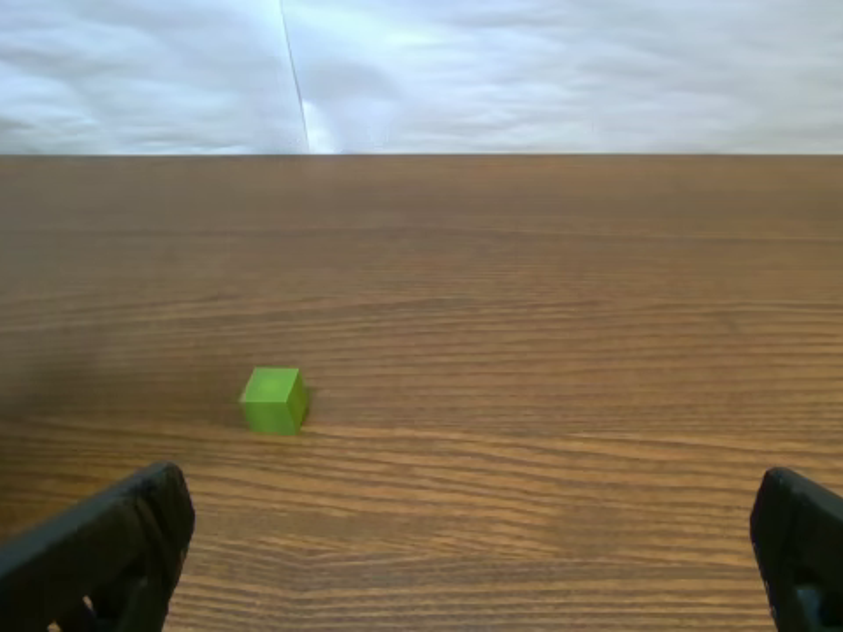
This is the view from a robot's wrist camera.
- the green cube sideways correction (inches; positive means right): -4
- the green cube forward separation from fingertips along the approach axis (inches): 7
